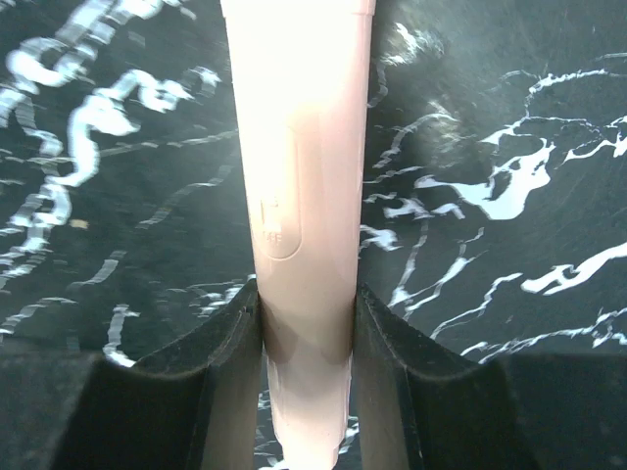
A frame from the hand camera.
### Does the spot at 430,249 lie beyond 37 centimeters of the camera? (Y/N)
N

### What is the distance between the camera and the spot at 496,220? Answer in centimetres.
18.0 centimeters

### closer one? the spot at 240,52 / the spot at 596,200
the spot at 240,52

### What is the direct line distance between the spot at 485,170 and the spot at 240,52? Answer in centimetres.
12.8 centimeters

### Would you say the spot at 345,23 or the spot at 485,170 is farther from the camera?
the spot at 485,170

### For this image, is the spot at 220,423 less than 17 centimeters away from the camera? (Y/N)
Y

